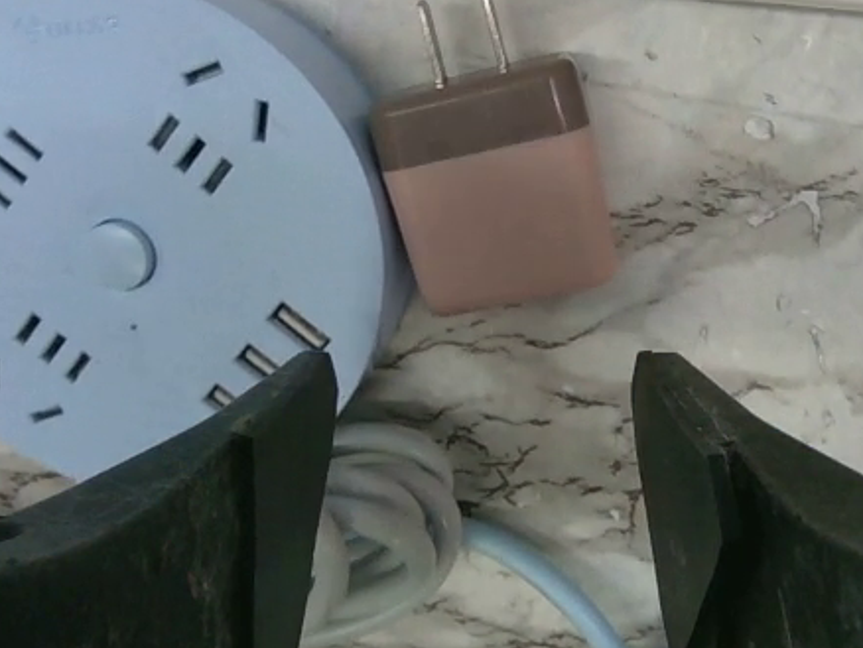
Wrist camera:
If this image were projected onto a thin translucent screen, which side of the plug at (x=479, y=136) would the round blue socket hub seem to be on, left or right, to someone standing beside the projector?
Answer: left
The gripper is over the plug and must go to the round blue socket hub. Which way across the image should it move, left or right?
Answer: left
